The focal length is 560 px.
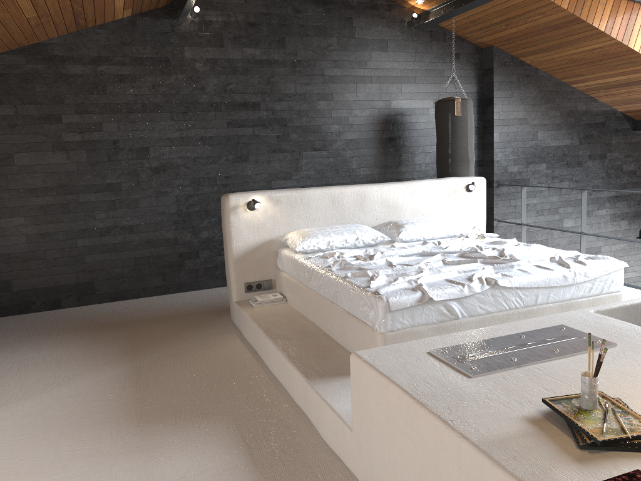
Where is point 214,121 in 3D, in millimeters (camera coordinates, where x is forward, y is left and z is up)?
(5900, 1128, 1255)

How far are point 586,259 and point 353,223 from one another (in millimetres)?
2002

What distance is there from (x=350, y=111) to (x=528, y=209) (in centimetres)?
281

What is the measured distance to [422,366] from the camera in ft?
7.08

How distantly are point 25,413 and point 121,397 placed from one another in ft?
1.75

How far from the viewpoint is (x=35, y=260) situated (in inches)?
213

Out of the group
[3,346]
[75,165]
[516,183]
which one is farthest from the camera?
[516,183]

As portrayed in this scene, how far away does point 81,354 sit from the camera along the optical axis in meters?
4.20

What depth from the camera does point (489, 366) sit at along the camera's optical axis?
2.12 m

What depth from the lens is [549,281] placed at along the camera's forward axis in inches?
133

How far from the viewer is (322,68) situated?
6287 mm

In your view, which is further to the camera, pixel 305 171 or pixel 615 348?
pixel 305 171

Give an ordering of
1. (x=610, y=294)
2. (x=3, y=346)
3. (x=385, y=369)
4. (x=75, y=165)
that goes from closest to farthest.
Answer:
1. (x=385, y=369)
2. (x=610, y=294)
3. (x=3, y=346)
4. (x=75, y=165)

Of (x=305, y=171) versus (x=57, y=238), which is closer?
(x=57, y=238)

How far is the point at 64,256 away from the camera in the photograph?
5505 millimetres

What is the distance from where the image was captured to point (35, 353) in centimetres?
428

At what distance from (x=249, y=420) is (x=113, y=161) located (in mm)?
3529

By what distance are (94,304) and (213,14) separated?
3230mm

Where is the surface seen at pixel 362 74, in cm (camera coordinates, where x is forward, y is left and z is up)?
(648, -49, 192)

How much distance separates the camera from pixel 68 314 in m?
5.36

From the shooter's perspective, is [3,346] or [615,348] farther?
[3,346]

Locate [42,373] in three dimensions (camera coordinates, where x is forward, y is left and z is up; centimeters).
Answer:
(386, 193, -93)

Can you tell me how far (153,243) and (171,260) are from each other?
0.26m
